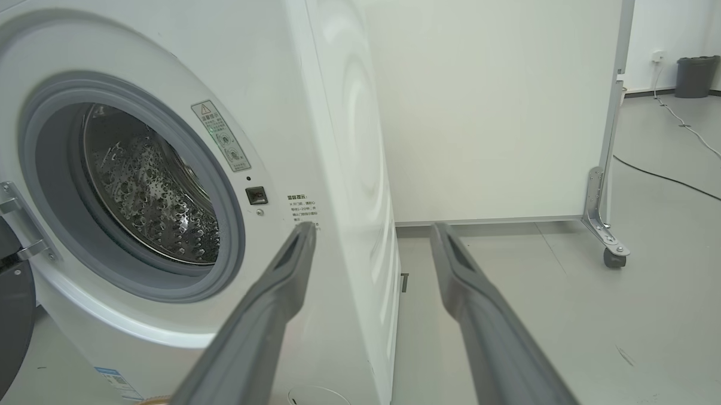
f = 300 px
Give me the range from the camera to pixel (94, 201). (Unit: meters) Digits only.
0.470
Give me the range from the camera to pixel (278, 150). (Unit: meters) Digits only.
0.293
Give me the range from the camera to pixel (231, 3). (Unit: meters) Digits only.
0.258
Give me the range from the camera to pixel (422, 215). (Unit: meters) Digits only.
0.982
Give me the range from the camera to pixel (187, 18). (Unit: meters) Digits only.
0.265
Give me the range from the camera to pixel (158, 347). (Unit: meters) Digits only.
0.459
